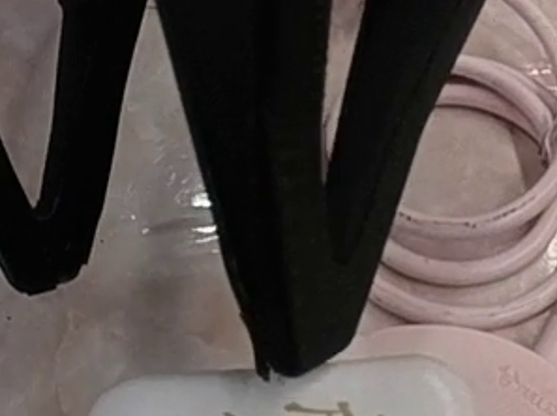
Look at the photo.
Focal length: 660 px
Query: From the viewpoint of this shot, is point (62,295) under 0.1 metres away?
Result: no
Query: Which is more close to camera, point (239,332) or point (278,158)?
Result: point (278,158)
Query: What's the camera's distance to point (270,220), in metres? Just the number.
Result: 0.064
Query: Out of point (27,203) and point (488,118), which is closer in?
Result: point (27,203)
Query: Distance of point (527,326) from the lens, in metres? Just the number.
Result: 0.180
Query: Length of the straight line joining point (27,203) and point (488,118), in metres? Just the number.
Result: 0.157
